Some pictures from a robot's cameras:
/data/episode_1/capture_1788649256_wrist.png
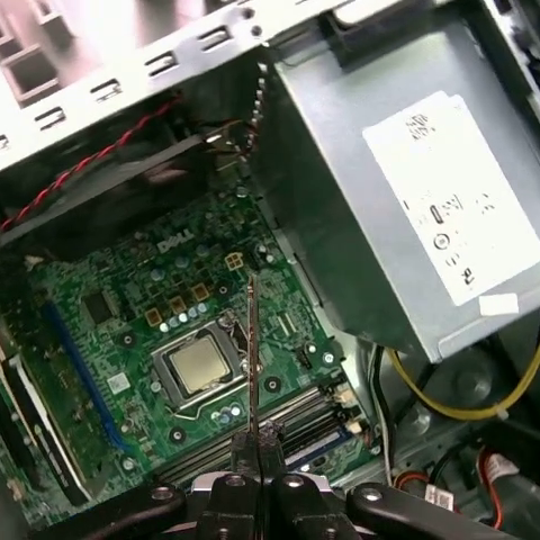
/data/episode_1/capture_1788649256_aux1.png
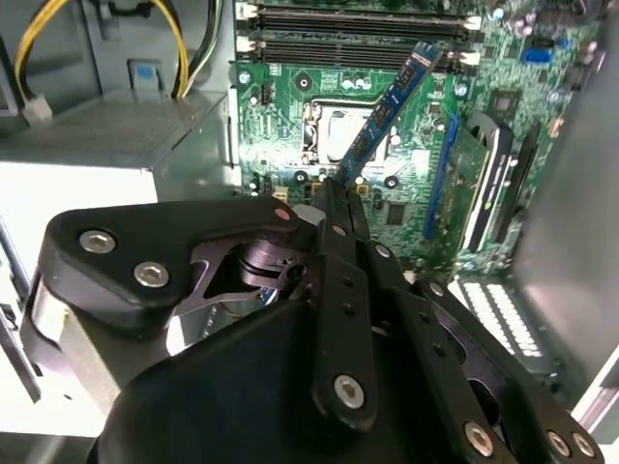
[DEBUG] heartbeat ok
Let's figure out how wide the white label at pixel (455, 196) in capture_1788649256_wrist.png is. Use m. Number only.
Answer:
0.043
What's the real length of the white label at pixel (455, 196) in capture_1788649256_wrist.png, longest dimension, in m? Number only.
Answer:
0.078
